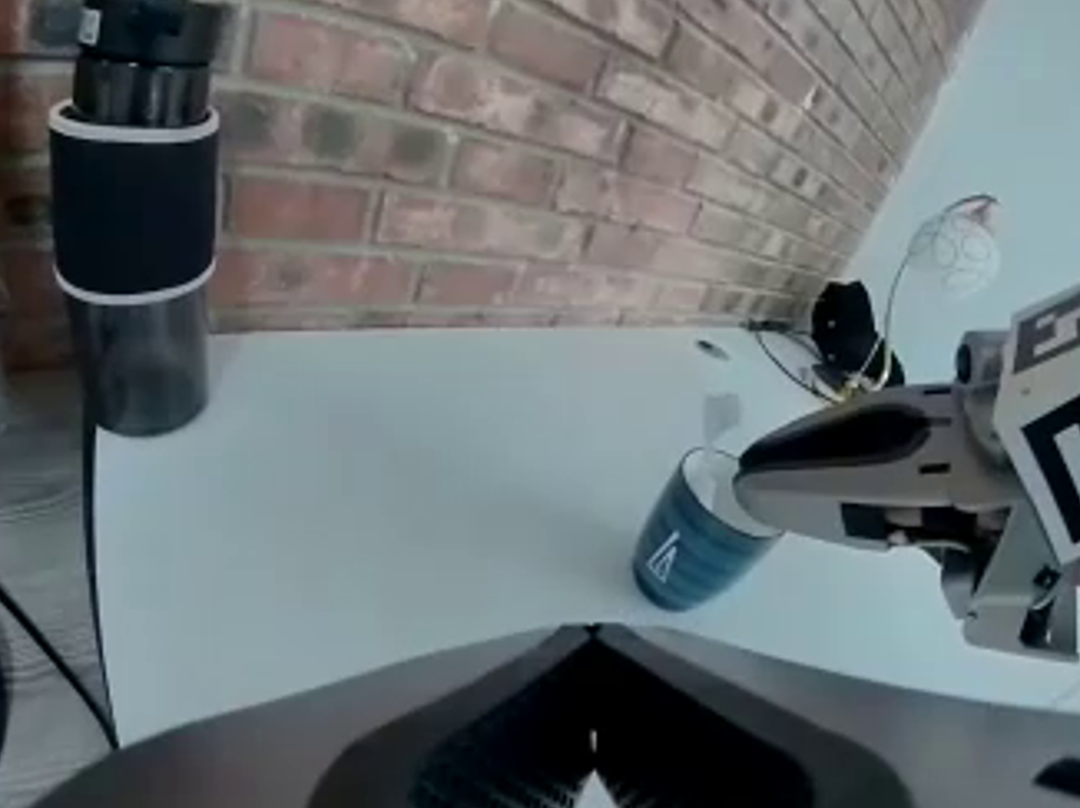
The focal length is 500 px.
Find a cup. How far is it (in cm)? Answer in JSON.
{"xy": [687, 544], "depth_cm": 28.7}
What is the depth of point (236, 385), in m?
0.324
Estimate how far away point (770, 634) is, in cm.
33.9
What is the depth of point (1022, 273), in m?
0.850
